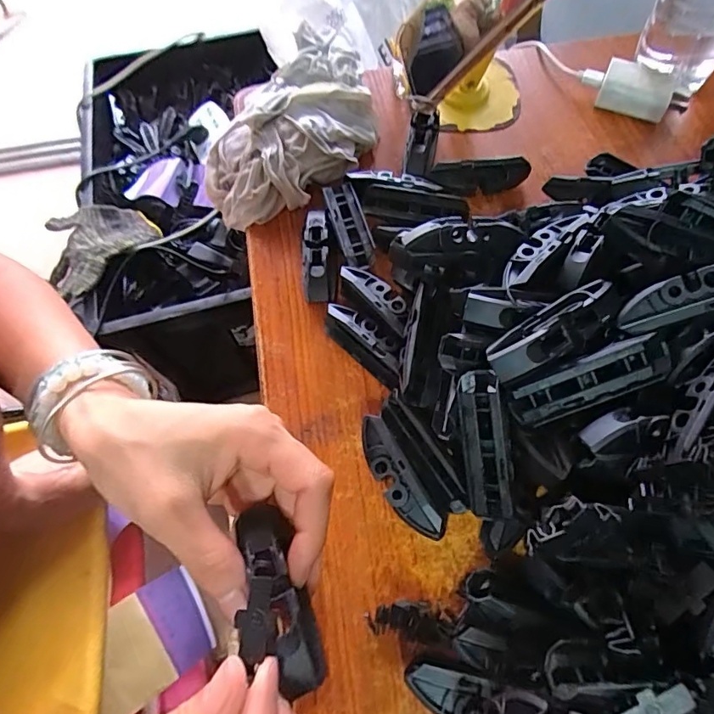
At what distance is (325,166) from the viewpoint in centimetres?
35.1

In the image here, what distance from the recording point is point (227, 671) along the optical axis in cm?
17.2

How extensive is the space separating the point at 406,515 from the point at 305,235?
0.610 feet

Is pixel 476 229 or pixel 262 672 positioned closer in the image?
pixel 262 672

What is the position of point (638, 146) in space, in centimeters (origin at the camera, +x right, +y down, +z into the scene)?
(22.6, -17.0, 36.9)

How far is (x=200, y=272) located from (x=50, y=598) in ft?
1.42

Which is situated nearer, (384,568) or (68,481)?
(384,568)

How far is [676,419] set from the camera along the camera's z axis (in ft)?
0.64

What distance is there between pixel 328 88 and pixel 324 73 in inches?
0.68

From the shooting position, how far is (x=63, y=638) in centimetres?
45.3

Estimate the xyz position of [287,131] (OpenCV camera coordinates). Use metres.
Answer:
(-0.048, -0.161, 0.349)

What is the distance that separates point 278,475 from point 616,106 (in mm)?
380

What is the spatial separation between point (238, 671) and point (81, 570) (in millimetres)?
372

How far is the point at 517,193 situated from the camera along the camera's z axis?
34.8 cm

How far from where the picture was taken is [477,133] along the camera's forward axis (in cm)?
37.6

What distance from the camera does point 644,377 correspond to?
0.693 ft

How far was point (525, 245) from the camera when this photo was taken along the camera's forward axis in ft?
0.84

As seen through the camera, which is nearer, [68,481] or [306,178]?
[306,178]

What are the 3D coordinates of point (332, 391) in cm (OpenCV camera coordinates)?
(-1.4, 2.0, 30.0)

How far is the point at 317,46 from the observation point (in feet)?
1.24

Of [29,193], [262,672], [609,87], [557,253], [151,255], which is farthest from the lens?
[29,193]

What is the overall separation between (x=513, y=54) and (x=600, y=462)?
37.5cm

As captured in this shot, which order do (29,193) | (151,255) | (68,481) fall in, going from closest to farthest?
(68,481) → (151,255) → (29,193)
